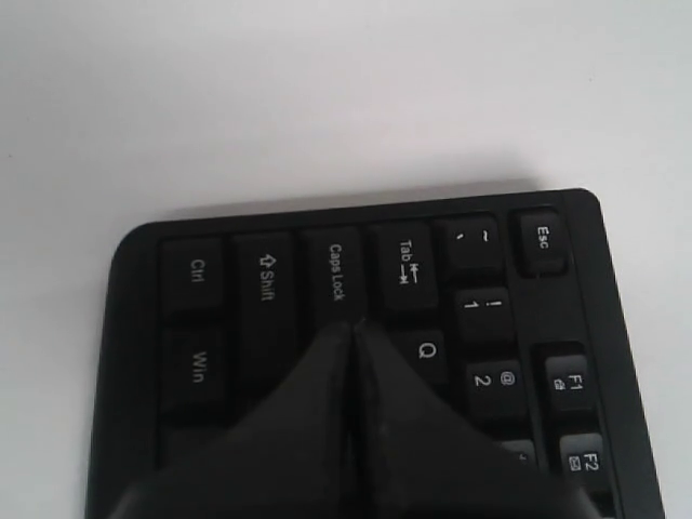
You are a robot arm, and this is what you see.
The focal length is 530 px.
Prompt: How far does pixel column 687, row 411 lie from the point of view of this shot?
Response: Somewhere near 15.5 cm.

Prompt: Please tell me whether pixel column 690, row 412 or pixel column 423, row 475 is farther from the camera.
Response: Farther: pixel column 690, row 412

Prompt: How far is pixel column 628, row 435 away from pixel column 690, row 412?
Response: Best guess: 3.7 cm.

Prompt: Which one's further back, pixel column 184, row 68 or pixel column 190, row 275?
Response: Pixel column 184, row 68 is farther.

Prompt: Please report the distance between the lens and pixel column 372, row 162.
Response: Estimated at 17.0 cm.

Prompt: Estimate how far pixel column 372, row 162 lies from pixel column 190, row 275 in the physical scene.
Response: Close to 6.7 cm.

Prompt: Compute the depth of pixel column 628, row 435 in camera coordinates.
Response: Close to 13.3 cm.

